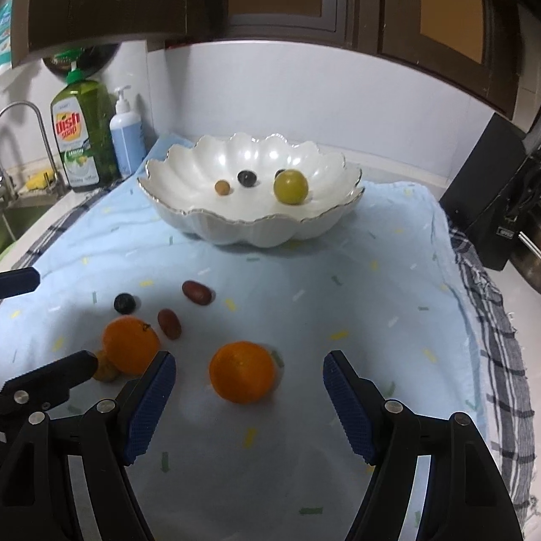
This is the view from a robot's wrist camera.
Operator: Compare the depth of the green dish soap bottle located at (82,111) and the small brown fruit located at (167,319); which is closer to the camera?
Robot: small brown fruit
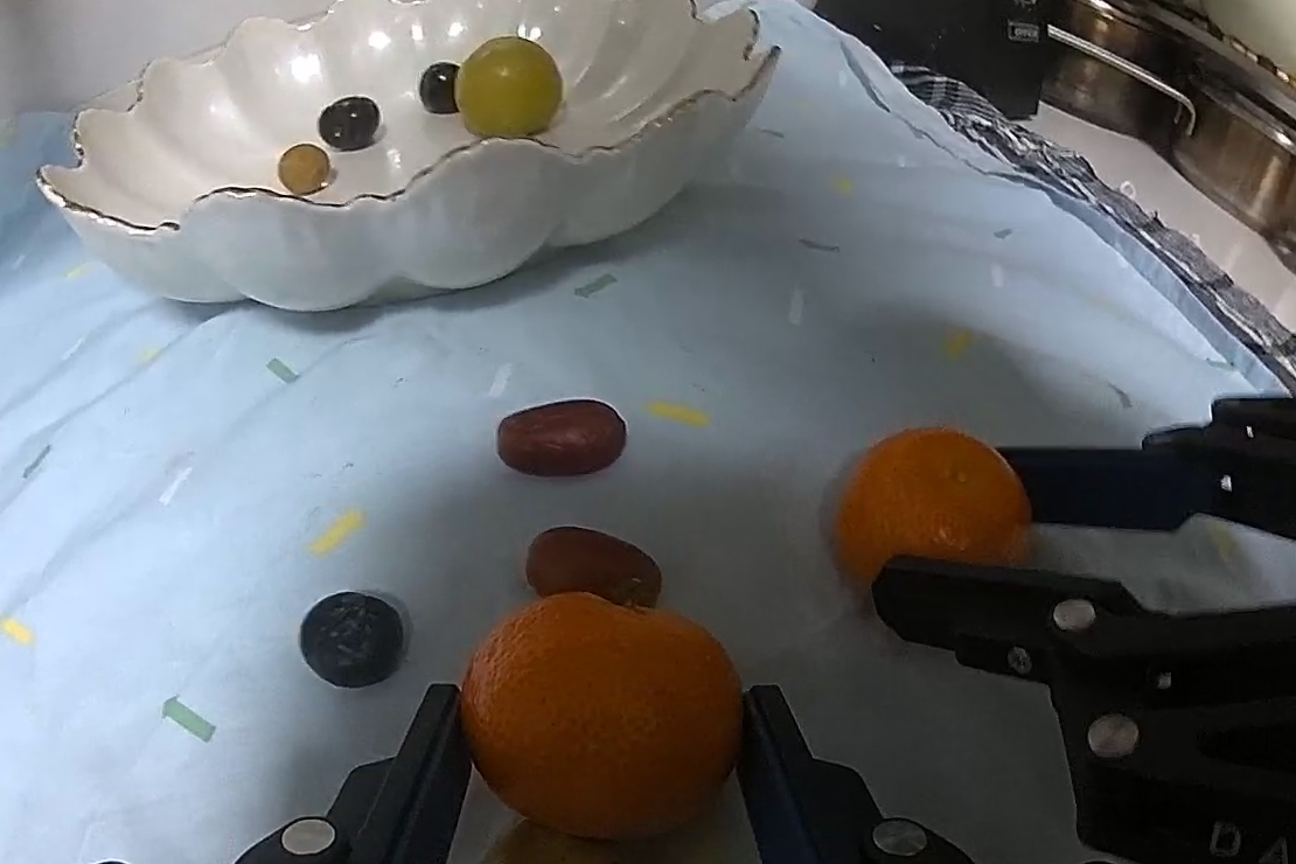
Operator: Compare the depth of the orange fruit located at (600,713) and the white scalloped bowl located at (173,192); which is closer to the camera?
Robot: orange fruit
